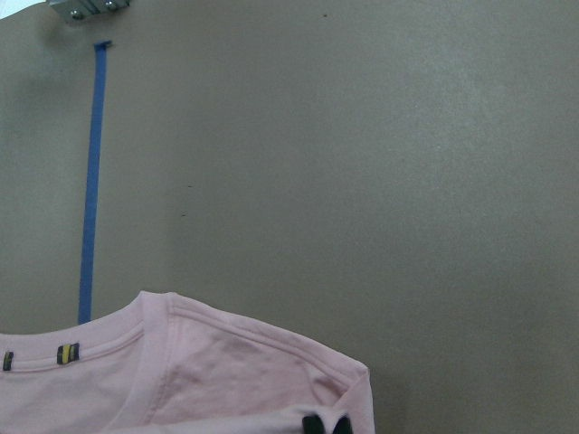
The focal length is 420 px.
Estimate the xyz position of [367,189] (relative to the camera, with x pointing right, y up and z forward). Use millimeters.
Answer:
(49, 17, 266)

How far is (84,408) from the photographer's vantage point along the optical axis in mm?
269

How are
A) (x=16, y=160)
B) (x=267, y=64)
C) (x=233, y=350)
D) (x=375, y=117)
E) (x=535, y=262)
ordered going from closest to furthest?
(x=535, y=262), (x=233, y=350), (x=375, y=117), (x=267, y=64), (x=16, y=160)

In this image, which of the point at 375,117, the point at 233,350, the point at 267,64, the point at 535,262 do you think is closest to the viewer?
the point at 535,262

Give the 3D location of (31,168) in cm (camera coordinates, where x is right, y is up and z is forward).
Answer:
(-20.8, 3.8, 33.4)

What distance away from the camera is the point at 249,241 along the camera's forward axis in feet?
0.901

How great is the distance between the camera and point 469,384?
8.82 inches

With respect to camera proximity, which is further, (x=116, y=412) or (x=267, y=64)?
(x=267, y=64)

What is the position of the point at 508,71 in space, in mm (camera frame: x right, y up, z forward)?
(139, 91, 265)

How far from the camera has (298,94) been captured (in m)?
0.295

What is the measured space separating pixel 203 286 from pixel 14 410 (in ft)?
0.506

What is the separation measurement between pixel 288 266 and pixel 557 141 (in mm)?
178

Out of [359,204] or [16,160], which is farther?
[16,160]

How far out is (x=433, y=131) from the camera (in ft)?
0.873

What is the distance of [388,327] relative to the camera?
24.1 cm

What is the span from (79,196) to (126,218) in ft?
0.153

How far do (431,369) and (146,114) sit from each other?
0.871 feet

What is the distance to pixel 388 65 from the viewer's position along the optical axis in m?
0.285

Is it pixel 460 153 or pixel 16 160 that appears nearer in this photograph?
pixel 460 153

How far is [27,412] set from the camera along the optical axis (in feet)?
0.911

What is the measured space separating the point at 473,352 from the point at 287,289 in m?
0.111

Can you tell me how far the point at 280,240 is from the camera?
0.886 ft

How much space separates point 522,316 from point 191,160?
23.2cm
